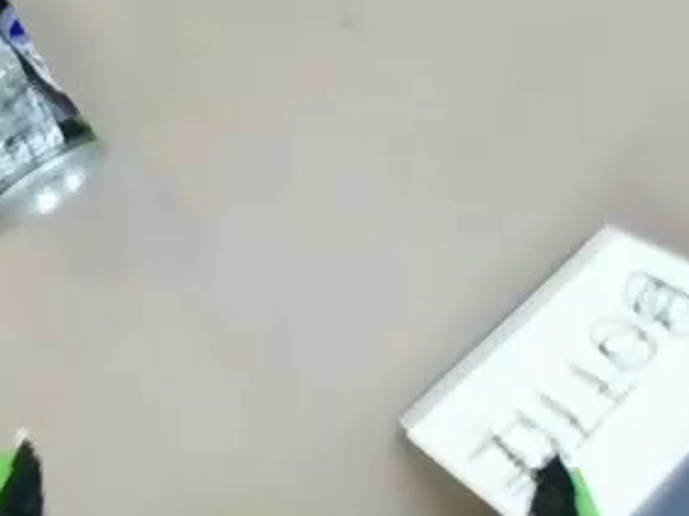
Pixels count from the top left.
The spot at <609, 356> is how far from the camera? Measure in millimetres. Digits only. 327
Can you tell how far the spot at <424, 125> is from the camera? Measure in millimetres. Digits only. 376
Say how far the spot at <383, 414> is from the spot at <337, 251>. Measure in millimetres. Digits only. 68
Give me the depth of the spot at <383, 414>. Measure in millimetres. Digits only. 351
Please give distance of the spot at <298, 156> from the spot at <3, 215>. Measure in millimetres. Digits only. 120
Now find how far the spot at <424, 125> is from the spot at <609, 356>. Measure in millimetres. Digits only. 125
